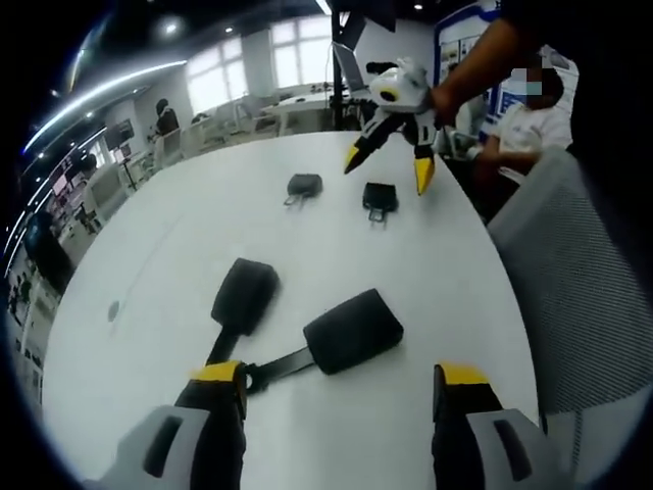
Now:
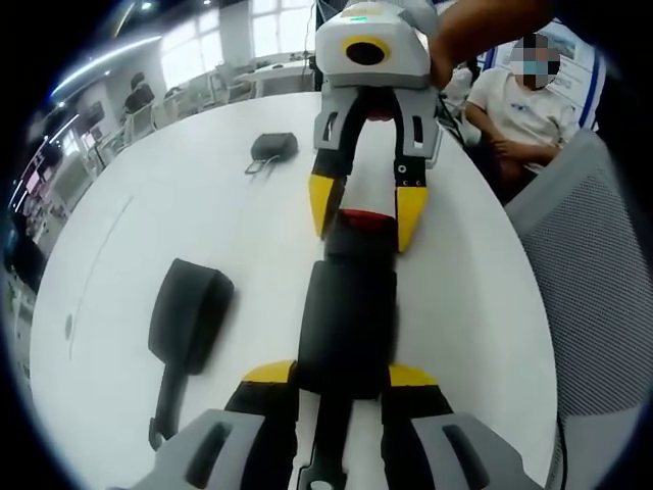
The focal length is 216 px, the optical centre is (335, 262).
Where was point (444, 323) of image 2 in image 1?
[423, 306]
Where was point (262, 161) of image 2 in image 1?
[296, 196]
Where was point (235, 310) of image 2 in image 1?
[278, 297]
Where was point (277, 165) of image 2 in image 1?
[307, 200]
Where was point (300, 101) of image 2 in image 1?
[324, 144]
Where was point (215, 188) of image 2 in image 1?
[260, 214]
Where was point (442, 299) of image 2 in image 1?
[422, 291]
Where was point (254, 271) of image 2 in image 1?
[293, 271]
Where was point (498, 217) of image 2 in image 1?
[479, 235]
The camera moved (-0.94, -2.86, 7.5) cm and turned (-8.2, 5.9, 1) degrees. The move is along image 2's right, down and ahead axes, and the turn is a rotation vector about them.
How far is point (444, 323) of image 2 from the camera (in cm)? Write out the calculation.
In image 1: (423, 306)
Lens distortion: too large to triangulate
Depth ≈ 13.1 cm
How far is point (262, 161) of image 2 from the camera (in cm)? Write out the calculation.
In image 1: (296, 196)
Lens distortion: too large to triangulate
Depth ≈ 23.9 cm
